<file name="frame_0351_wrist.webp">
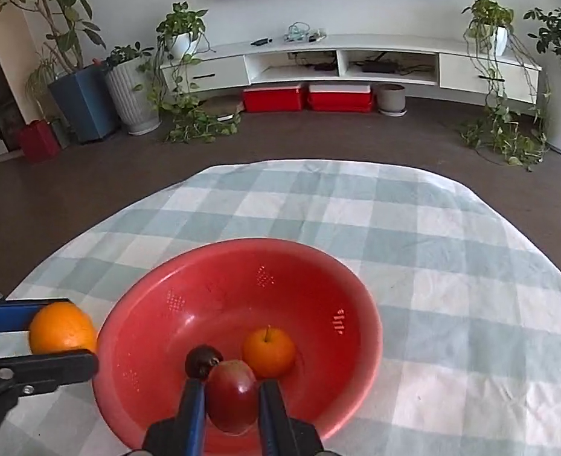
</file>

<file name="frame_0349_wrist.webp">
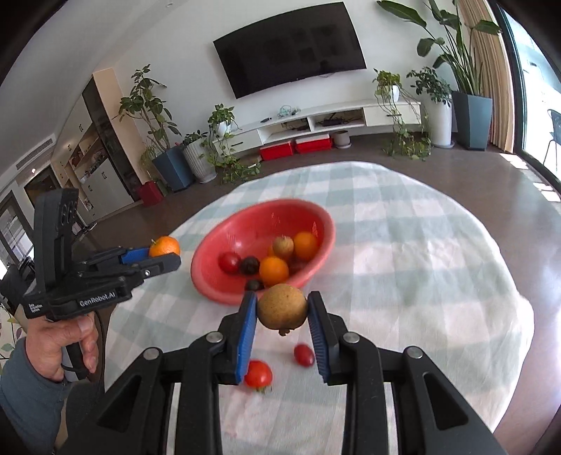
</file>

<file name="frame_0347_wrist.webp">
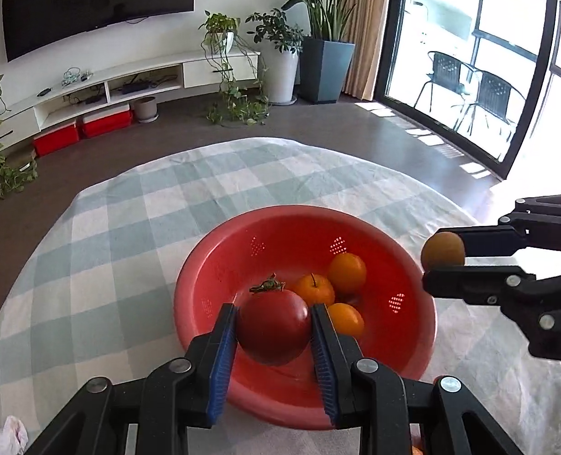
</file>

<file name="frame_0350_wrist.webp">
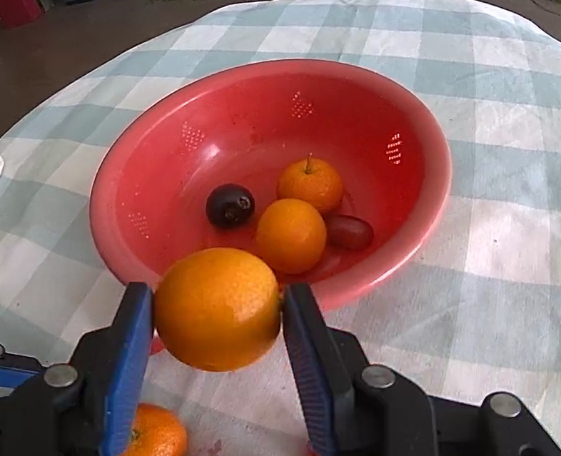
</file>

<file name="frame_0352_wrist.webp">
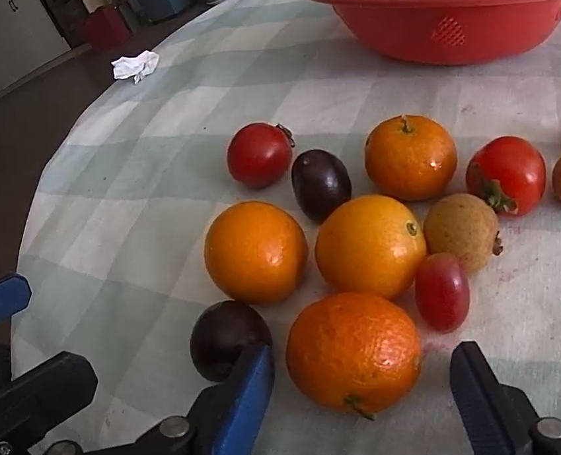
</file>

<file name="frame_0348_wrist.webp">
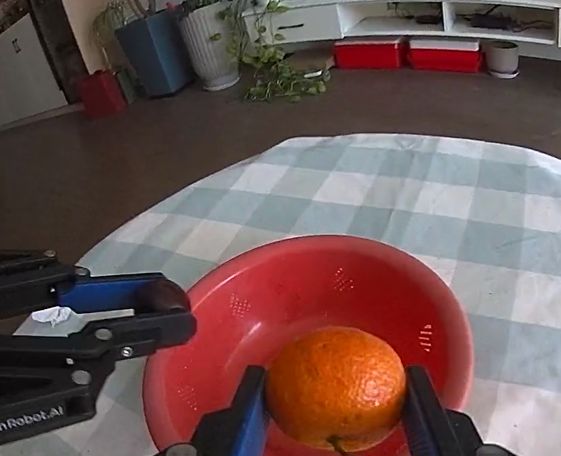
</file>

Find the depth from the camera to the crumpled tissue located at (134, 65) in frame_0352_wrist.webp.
36 centimetres from the camera.
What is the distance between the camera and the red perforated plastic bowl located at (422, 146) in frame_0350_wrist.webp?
Depth: 22 centimetres.
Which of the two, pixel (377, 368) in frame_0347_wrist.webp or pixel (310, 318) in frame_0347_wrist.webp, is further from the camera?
Pixel (310, 318) in frame_0347_wrist.webp sits farther back.
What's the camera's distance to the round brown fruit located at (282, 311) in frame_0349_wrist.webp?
Looks like 11 centimetres.
